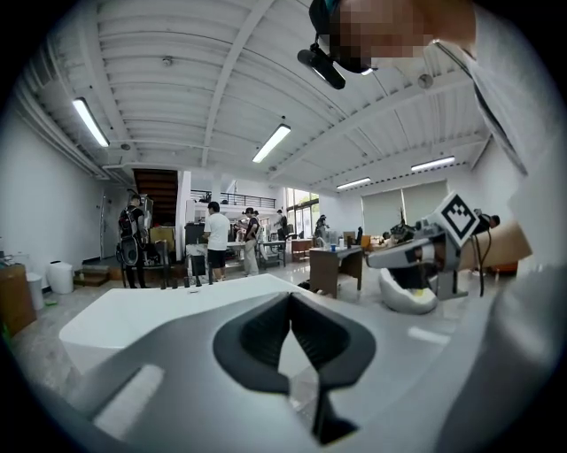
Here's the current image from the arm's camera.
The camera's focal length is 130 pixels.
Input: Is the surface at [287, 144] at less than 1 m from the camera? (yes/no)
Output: No.
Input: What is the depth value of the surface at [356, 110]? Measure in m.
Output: 1.57
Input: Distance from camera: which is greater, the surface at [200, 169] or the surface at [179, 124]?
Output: surface at [200, 169]
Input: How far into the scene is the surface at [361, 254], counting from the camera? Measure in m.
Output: 1.94
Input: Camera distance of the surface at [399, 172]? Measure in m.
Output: 3.41
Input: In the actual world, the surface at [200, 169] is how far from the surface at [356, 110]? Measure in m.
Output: 3.42
